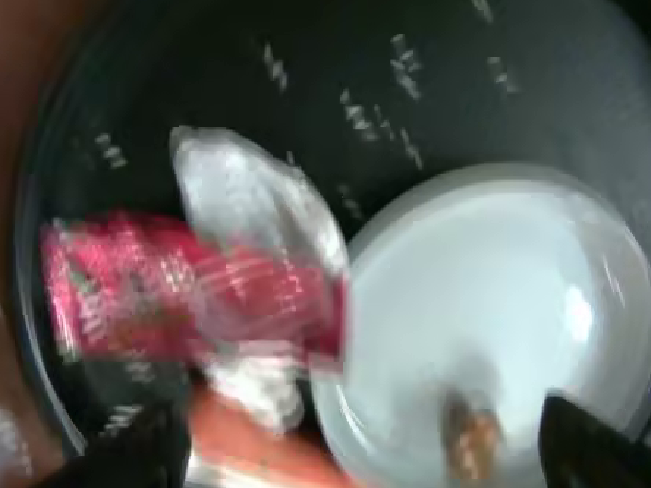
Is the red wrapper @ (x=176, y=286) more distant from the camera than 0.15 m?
Yes.
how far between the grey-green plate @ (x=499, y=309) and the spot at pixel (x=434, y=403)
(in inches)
It's about 2.6 in.
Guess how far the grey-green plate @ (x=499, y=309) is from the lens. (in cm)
The camera is 25.7 cm from the grey-green plate @ (x=499, y=309).
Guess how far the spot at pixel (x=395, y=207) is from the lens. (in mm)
It's about 240 mm away.
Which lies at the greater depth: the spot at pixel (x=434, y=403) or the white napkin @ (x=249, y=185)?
The spot at pixel (x=434, y=403) is the farther one.
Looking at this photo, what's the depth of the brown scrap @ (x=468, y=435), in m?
About 0.249 m.
